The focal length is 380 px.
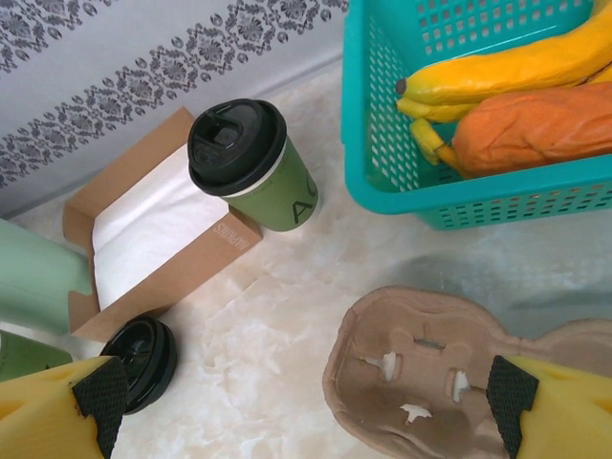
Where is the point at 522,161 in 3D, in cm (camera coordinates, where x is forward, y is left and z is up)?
(22.7, -13.1, 4.4)

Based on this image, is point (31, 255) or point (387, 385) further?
point (31, 255)

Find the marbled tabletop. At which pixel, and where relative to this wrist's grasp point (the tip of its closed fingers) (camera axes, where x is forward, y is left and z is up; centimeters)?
(306, 277), offset (25.3, 0.0, -0.5)

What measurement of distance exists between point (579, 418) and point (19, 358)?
445 mm

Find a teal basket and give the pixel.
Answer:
[497,205]

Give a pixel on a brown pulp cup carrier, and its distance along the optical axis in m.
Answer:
(421, 374), 0.264 m

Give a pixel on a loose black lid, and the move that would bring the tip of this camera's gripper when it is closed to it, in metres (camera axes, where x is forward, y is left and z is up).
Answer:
(144,361), offset (0.260, 0.153, -0.086)

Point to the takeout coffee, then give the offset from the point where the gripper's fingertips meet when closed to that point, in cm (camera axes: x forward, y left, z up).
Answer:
[251, 163], offset (18.1, 4.1, 8.7)

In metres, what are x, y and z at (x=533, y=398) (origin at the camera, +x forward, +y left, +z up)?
(0.077, -0.047, -0.034)

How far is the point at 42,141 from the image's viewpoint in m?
0.58

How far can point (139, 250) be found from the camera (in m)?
0.44

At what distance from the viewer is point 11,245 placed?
0.39m

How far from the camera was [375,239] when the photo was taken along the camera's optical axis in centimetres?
33.2

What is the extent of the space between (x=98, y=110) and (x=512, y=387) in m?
0.61

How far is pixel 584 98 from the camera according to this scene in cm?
21.1

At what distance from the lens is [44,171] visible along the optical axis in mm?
640

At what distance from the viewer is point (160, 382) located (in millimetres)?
333

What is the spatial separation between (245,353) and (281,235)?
0.387 ft

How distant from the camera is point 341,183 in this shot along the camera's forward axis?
1.238ft

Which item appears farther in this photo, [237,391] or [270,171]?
[237,391]

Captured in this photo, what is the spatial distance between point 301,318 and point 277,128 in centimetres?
16.1

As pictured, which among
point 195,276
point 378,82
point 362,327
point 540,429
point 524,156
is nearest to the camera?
point 540,429
